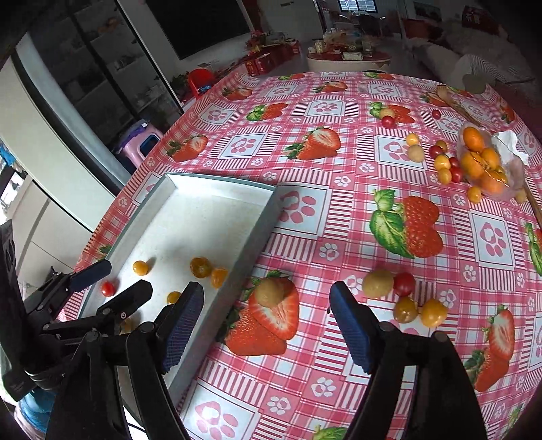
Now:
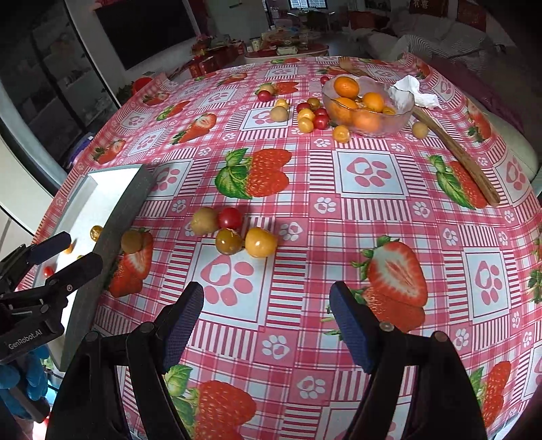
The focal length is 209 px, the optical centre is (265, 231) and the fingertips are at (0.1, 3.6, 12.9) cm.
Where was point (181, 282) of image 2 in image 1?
[344, 347]
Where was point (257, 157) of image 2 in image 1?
[408, 206]
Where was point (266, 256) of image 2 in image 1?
[436, 325]
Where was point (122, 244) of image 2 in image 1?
[259, 295]
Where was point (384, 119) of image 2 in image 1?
[507, 187]
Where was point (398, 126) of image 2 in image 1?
[511, 191]
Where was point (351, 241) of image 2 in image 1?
[483, 309]
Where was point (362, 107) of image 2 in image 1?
[488, 167]
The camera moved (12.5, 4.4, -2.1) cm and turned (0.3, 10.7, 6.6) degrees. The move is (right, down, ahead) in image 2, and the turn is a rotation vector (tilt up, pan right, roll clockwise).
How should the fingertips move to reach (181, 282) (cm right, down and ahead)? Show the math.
Same point in image 1: (344, 347)
Lens distortion: too large to triangulate
Estimated depth ≈ 17.5 cm
Right of the camera ≈ -7.7 cm
Down from the camera ≈ 4.6 cm
Offset = (right, down, depth) − fingertips = (-7.7, 4.6, 17.5) − (0.1, 3.6, 12.9) = (-7.8, 1.0, 4.6) cm
Between the fingers? no
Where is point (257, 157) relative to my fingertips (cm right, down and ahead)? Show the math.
Same point in image 1: (408, 206)
Lens distortion: too large to triangulate
Estimated depth ≈ 23.5 cm
Right of the camera ≈ -0.9 cm
Down from the camera ≈ -8.7 cm
Offset = (right, down, depth) − fingertips = (-0.9, -8.7, 23.5) − (0.1, 3.6, 12.9) = (-1.0, -12.3, 10.6) cm
Between the fingers? no
